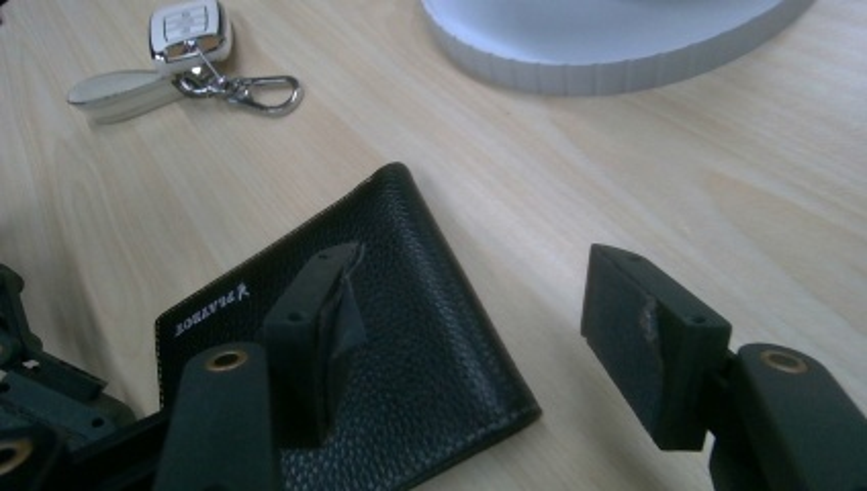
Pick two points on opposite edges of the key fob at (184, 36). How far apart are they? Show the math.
Actual span ~ 4.1 cm
Edges: (149, 46), (230, 25)
Span in the image = sqrt((230 - 149)**2 + (46 - 25)**2) = 84 px
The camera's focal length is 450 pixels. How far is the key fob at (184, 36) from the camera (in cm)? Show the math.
Depth = focal length * actual span / span in the image = 450 * 4.1 / 84 = 22.0 cm
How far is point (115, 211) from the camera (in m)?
0.222
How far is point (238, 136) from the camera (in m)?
0.218
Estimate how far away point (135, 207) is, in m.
0.219
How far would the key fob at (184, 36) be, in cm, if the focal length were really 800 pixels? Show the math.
Depth = focal length * actual span / span in the image = 800 * 4.1 / 84 = 39.0 cm
